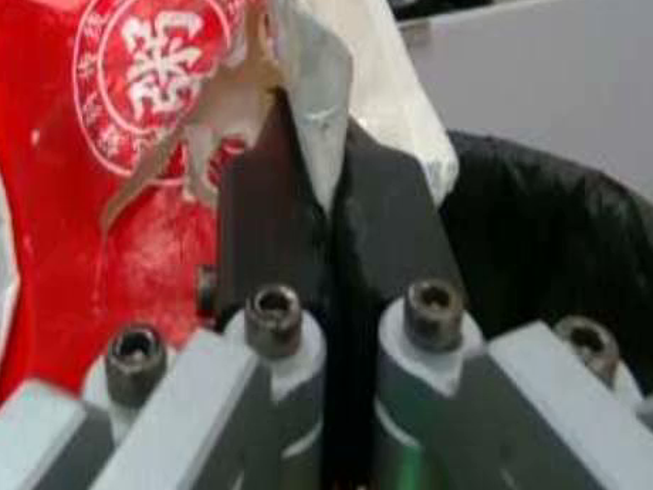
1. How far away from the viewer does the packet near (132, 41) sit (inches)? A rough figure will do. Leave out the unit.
6
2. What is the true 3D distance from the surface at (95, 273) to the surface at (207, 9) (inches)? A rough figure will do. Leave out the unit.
2
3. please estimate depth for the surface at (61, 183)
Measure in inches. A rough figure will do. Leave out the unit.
6
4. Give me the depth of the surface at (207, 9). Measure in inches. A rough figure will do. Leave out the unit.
6
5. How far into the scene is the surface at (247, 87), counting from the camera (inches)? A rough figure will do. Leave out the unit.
6
